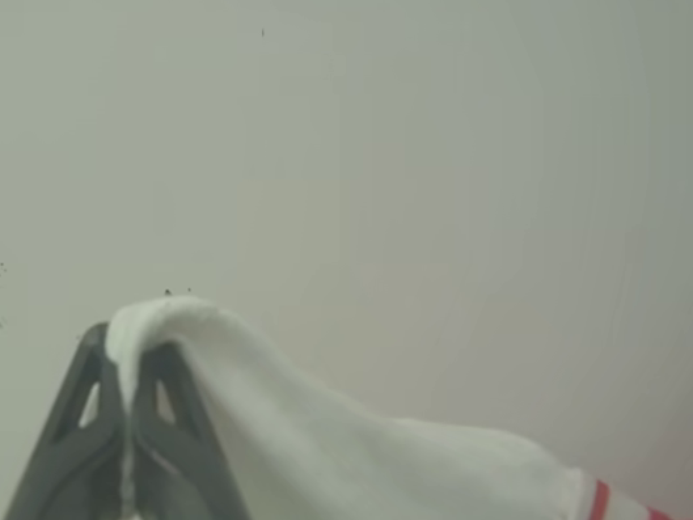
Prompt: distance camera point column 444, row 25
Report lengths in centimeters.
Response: Around 44.0 cm.

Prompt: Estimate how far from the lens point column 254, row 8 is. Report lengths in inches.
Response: Around 15.9 in.

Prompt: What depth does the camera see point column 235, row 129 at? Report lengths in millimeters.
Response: Around 400 mm.

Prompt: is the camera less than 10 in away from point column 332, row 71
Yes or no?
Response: No.

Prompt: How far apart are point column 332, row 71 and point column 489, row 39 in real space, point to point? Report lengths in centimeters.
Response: Around 10.0 cm.

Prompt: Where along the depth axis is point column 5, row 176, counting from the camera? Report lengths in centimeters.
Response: Around 35.1 cm.

